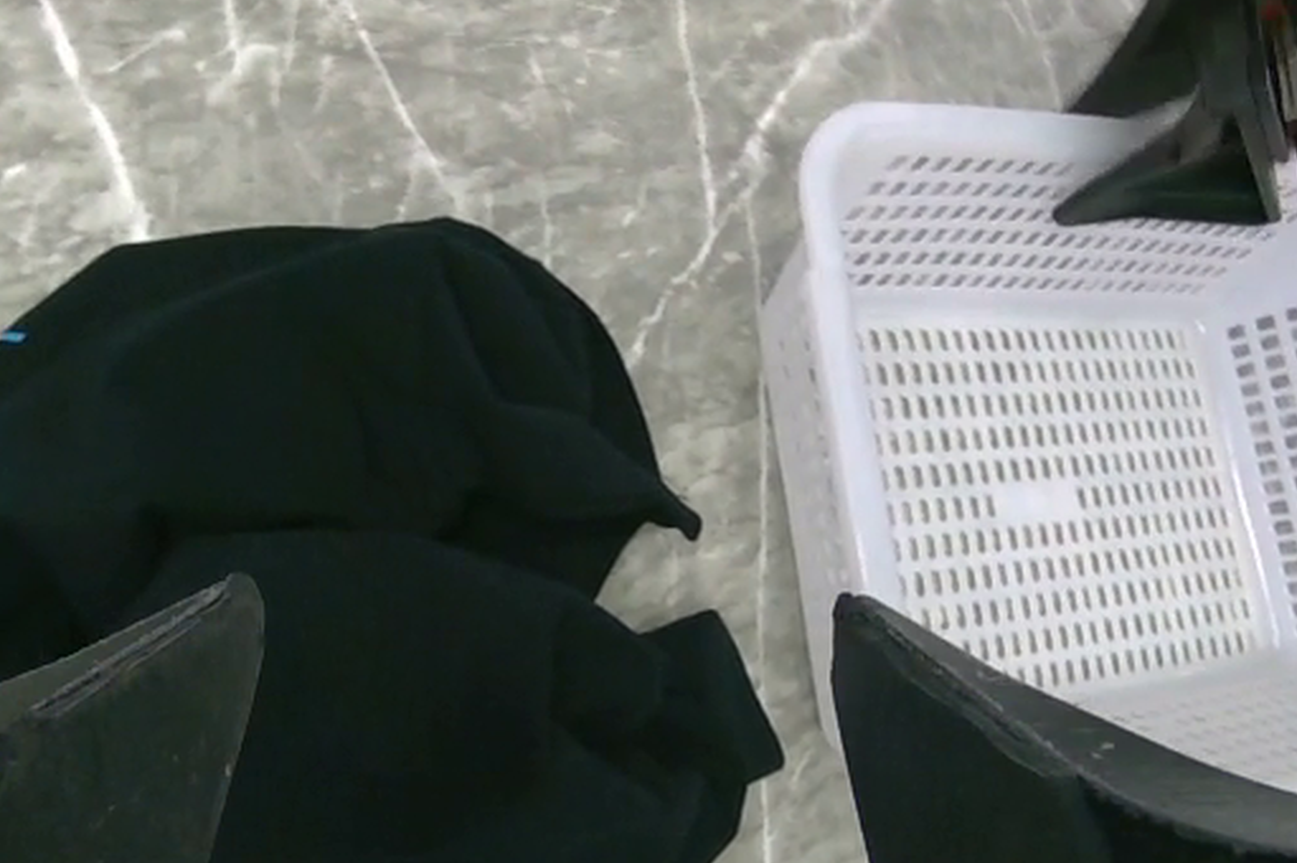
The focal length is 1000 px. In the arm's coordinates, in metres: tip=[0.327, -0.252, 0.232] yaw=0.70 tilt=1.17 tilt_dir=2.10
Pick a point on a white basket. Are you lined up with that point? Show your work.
White basket: pixel (1097, 450)
Going straight down, the gripper lands at: (406, 663)
Gap right in the image ~ 0.359 m
Gap up in the image ~ 0.127 m
Image right, in the arm's axes = (cos(yaw), sin(yaw)) = (cos(0.70), sin(0.70)) = (0.765, 0.644)
Image up, in the arm's axes = (-sin(yaw), cos(yaw)) = (-0.644, 0.765)
Move = gap right * image right + gap up * image up = 0.359 * (0.765, 0.644) + 0.127 * (-0.644, 0.765) = (0.193, 0.328) m
Target = tip + move = (0.327, -0.252) + (0.193, 0.328) = (0.520, 0.076) m
Distance to move = sqrt(0.193**2 + 0.328**2) = 0.381 m
Lined up (within 0.02 m)? 0.381 >= 0.02, so no
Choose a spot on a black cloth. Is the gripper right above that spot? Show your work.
Black cloth: pixel (379, 422)
Going straight down, the gripper lands at: (406, 663)
Gap right in the image ~ -0.006 m
Gap up in the image ~ 0.070 m
Image right, in the arm's axes = (cos(yaw), sin(yaw)) = (cos(0.70), sin(0.70)) = (0.765, 0.644)
Image up, in the arm's axes = (-sin(yaw), cos(yaw)) = (-0.644, 0.765)
Move = gap right * image right + gap up * image up = -0.006 * (0.765, 0.644) + 0.070 * (-0.644, 0.765) = (-0.050, 0.050) m
Target = tip + move = (0.327, -0.252) + (-0.050, 0.050) = (0.277, -0.202) m
Distance to move = sqrt((-0.050)**2 + 0.050**2) = 0.071 m
Lined up (within 0.02 m)? 0.071 >= 0.02, so no
